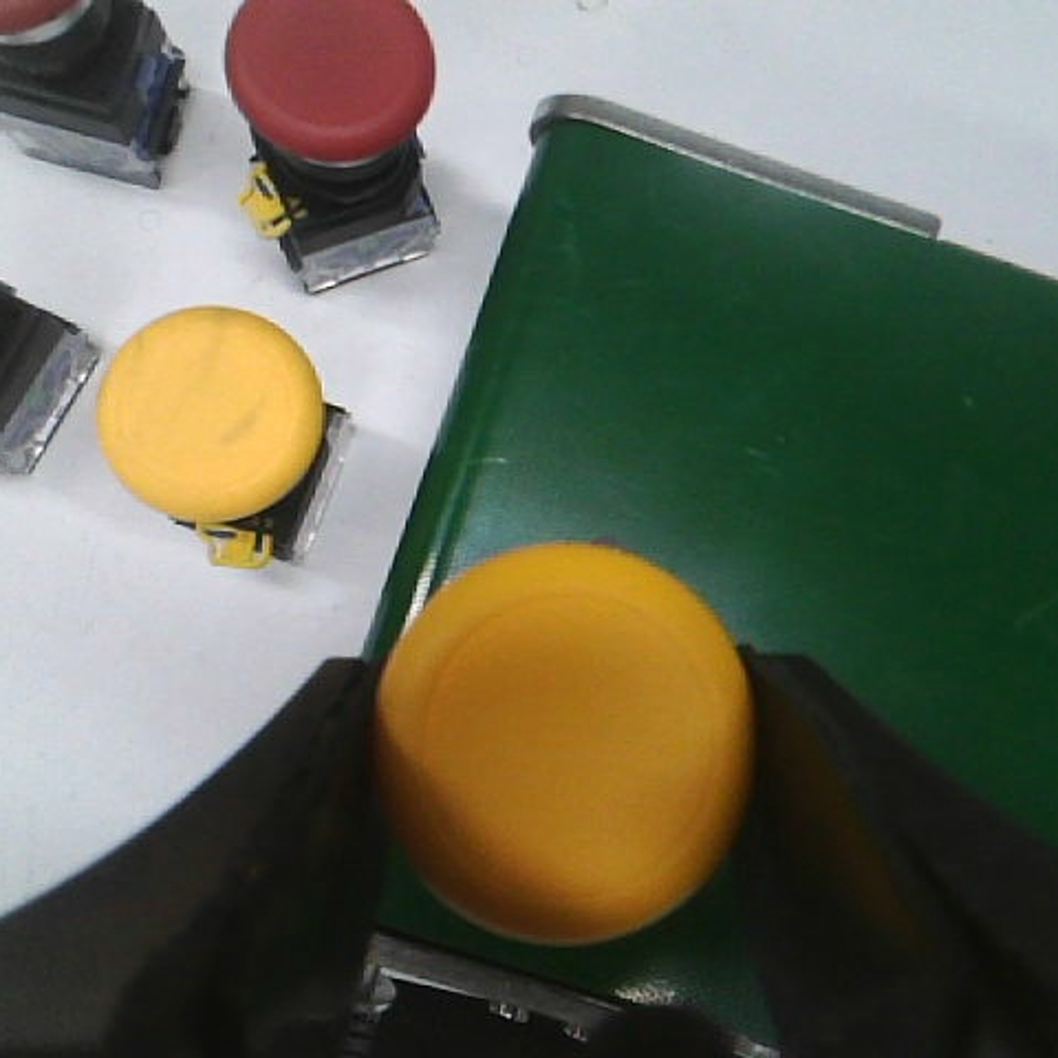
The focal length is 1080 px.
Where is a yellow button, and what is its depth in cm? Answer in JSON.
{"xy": [563, 737], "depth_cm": 10.9}
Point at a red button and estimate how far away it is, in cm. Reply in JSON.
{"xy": [327, 76], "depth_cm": 19.8}
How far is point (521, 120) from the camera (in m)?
0.282
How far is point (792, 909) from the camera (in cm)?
10.4
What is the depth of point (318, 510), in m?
0.253
